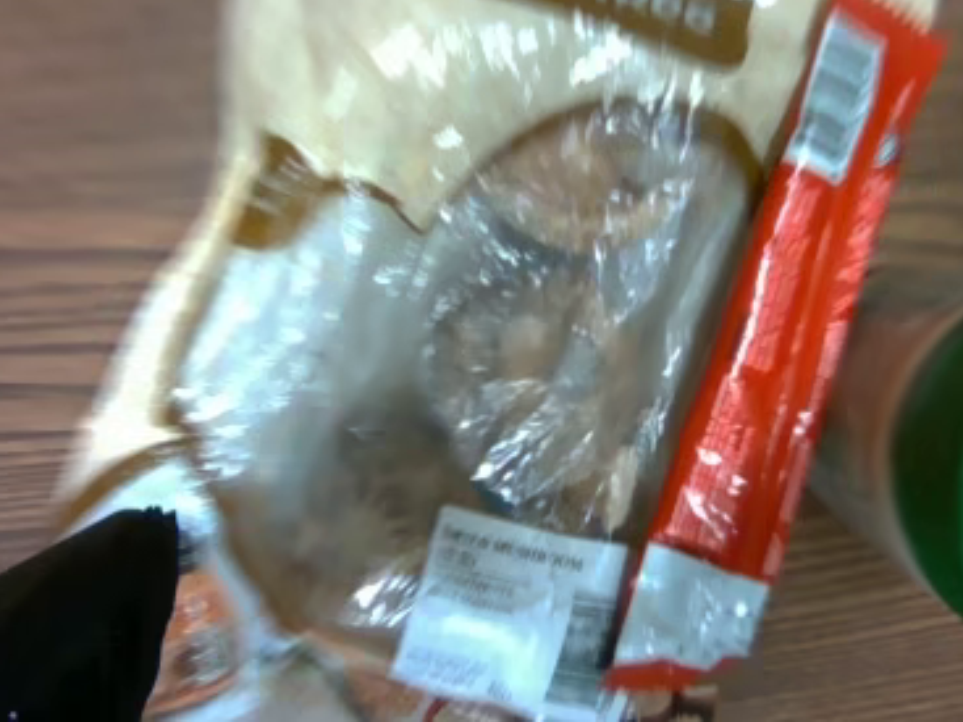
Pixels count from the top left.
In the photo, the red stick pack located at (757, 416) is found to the right of the gripper.
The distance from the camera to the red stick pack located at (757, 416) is 175mm.
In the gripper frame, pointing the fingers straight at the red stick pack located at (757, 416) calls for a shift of 34mm to the right and 33mm down.
